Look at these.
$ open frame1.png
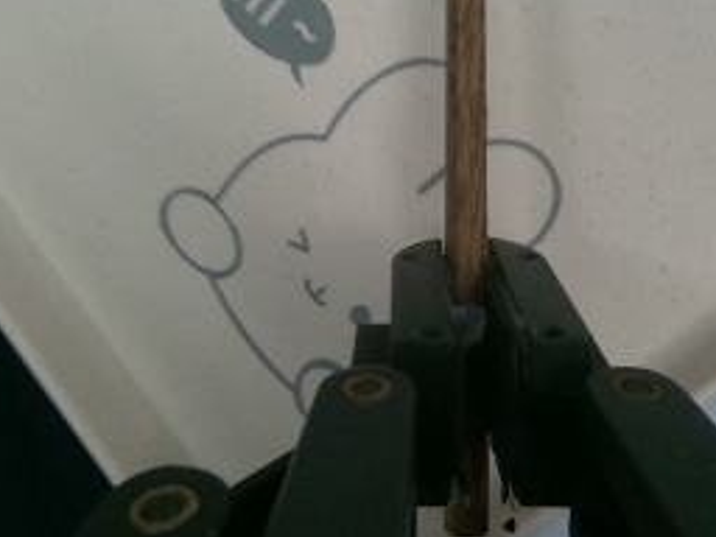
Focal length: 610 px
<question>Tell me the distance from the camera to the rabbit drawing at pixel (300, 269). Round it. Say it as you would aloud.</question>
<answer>thirteen centimetres</answer>
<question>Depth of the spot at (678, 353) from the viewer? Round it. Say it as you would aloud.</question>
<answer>twelve centimetres</answer>
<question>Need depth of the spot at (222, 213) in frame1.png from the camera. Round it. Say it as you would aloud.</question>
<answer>thirteen centimetres</answer>
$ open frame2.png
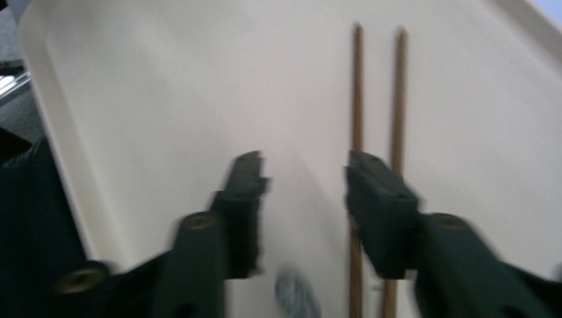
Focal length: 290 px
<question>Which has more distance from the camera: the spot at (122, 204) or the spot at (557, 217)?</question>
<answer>the spot at (122, 204)</answer>
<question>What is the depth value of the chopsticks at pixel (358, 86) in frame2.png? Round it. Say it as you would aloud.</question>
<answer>seventeen centimetres</answer>
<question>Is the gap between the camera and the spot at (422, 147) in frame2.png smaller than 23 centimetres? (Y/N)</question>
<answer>Y</answer>
